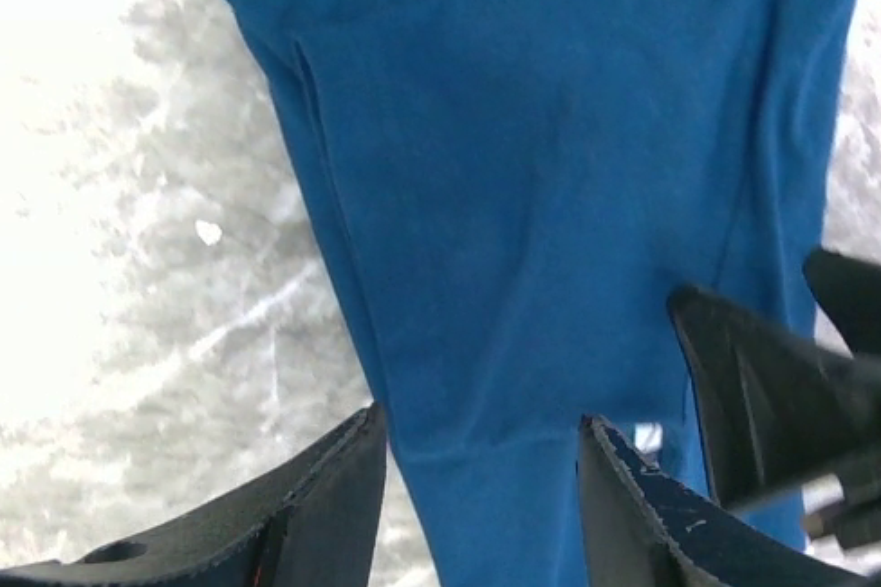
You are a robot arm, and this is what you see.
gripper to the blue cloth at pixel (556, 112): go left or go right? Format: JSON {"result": "right"}
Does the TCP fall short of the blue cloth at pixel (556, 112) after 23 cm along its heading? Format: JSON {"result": false}
